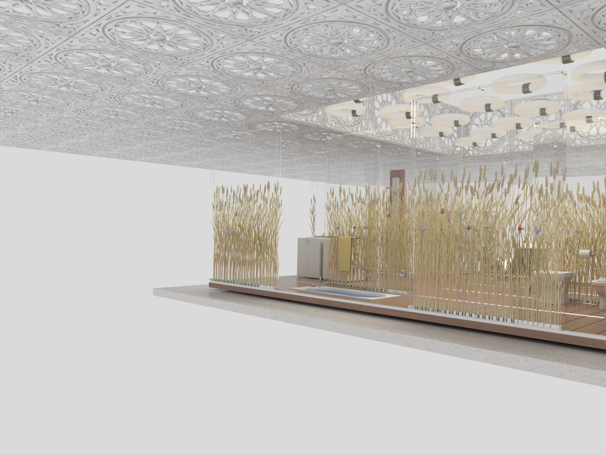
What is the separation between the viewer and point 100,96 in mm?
7462

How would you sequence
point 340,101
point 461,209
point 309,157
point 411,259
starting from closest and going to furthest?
point 461,209 → point 411,259 → point 340,101 → point 309,157

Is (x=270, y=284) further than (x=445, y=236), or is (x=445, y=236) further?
(x=270, y=284)

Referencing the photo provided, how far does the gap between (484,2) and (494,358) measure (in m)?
3.18

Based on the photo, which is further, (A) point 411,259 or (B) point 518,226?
(A) point 411,259

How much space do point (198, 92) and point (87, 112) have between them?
2.51m

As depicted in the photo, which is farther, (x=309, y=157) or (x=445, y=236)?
(x=309, y=157)

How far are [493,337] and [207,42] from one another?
4291mm

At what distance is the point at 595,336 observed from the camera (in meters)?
5.03

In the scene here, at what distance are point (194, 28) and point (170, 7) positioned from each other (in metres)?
0.46

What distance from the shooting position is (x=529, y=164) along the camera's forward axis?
548cm

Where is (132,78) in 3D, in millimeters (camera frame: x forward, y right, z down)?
(6508, -2110, -1846)

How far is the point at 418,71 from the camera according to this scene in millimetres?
6017

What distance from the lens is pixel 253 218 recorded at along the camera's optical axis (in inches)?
342

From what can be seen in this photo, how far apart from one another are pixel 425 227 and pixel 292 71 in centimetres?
243

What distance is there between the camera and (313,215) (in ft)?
36.7

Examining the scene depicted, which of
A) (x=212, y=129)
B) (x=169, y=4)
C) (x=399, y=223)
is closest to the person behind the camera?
(x=169, y=4)

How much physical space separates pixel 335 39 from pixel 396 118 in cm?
463

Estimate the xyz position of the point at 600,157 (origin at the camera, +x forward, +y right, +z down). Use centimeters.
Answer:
(727, 413, -97)

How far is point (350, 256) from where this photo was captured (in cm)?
872

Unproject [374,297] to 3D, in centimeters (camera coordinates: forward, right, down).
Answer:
(752, 103, 100)

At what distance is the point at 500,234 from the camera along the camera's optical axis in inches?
224

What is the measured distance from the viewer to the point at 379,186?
8418 millimetres
